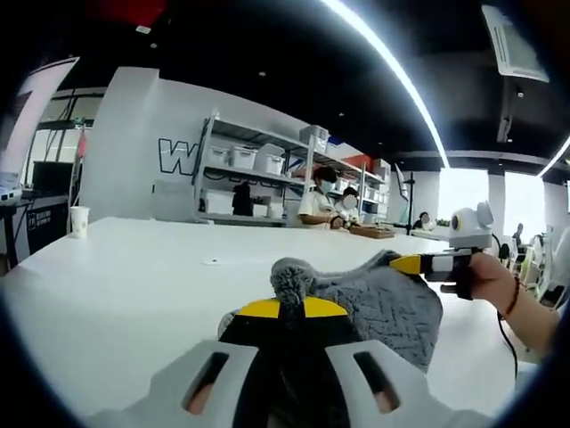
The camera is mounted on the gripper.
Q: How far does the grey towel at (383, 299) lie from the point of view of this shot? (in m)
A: Approximately 0.161 meters.
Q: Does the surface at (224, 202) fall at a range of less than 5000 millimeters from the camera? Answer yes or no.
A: Yes.
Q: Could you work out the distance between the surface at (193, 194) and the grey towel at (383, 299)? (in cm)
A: roughly 199.7 centimeters
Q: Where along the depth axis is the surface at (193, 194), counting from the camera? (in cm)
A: The depth is 180.6 centimeters.
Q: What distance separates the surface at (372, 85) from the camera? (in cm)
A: Its depth is about 213.0 centimeters.
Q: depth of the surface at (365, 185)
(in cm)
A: I'd say 400.7 centimeters.
